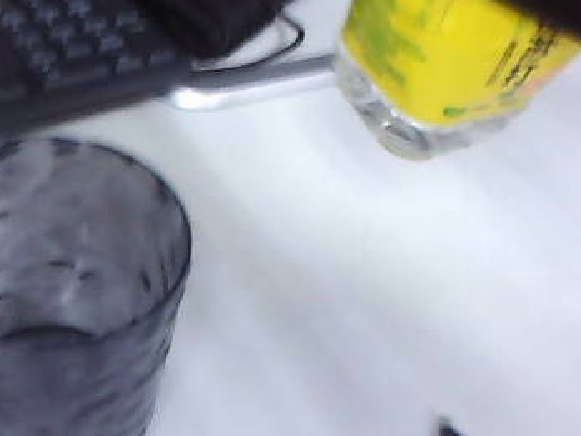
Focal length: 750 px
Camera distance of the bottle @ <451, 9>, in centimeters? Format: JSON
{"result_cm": 21.0}
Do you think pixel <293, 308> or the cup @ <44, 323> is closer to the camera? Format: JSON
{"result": "cup @ <44, 323>"}
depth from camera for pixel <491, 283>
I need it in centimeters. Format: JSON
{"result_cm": 36.2}
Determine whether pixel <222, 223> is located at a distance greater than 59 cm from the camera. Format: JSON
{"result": false}
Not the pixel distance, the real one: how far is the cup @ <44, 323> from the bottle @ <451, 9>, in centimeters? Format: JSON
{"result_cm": 18.3}
